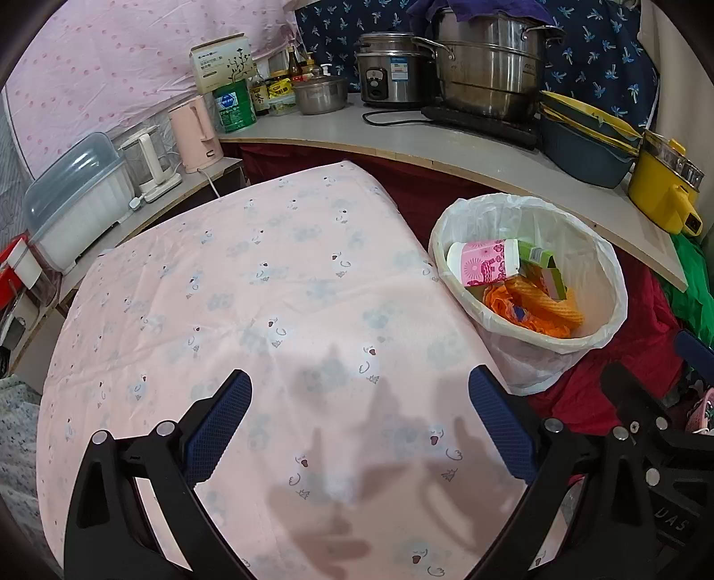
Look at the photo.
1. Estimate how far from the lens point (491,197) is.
34.2 centimetres
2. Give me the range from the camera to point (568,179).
36.4 centimetres
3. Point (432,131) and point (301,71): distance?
80.6 centimetres
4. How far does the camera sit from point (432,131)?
52.2 centimetres
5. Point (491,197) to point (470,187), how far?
8.6 centimetres
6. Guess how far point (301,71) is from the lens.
89.1 centimetres
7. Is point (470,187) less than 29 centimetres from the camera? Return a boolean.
False
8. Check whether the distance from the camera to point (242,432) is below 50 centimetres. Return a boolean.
True
